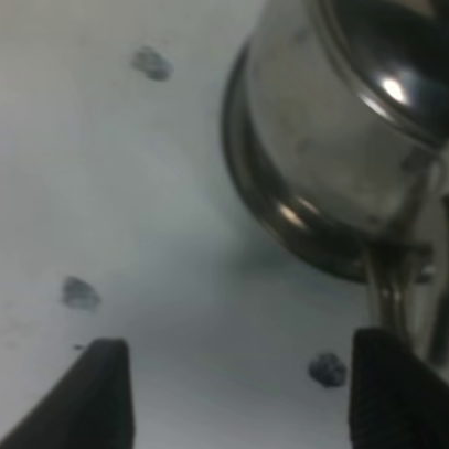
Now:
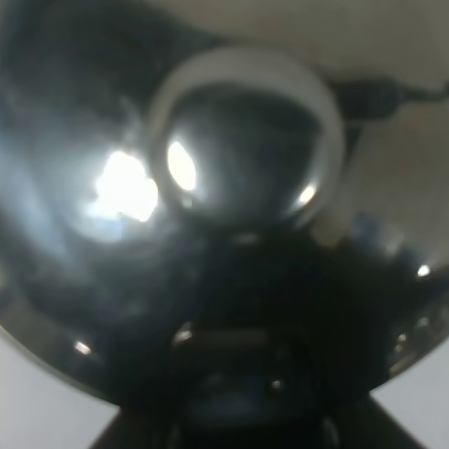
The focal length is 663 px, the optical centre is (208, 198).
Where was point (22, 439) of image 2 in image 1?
out of view
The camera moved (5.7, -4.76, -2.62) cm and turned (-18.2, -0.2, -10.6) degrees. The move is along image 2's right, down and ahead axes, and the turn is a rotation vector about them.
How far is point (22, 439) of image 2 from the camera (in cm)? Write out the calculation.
In image 1: out of view, so can't triangulate
Depth ≈ 21.9 cm
